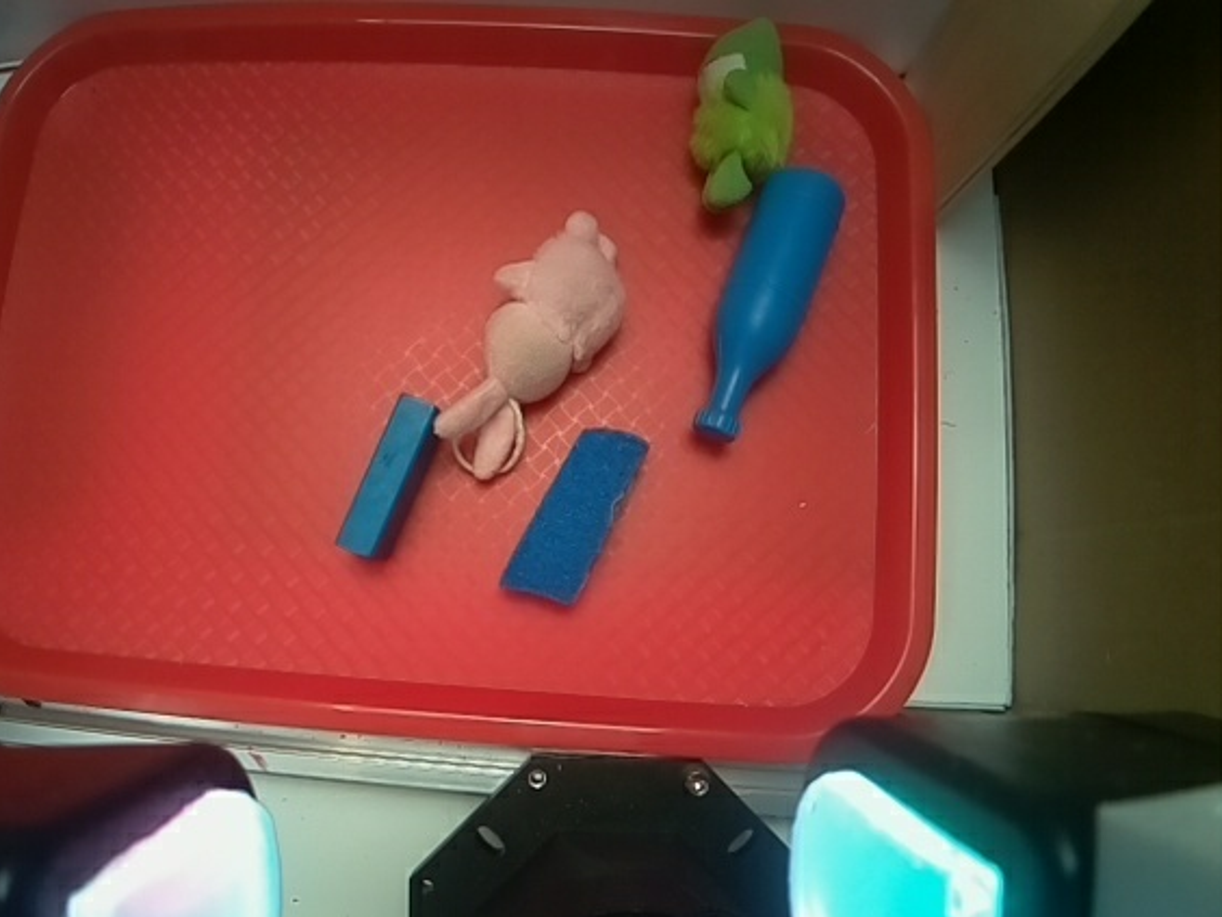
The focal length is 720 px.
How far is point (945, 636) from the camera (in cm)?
27.9
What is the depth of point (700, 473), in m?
0.284
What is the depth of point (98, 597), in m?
0.291
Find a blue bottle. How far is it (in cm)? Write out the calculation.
Position in the image: (772, 300)
Edges: (725, 288), (804, 319)
Apparent size = √((804 − 725)² + (319 − 288)²) = 85 px
Physical size ≈ 3.2 cm
Depth = focal length × physical size / apparent size = 720 × 3.2 / 85 = 27.1 cm
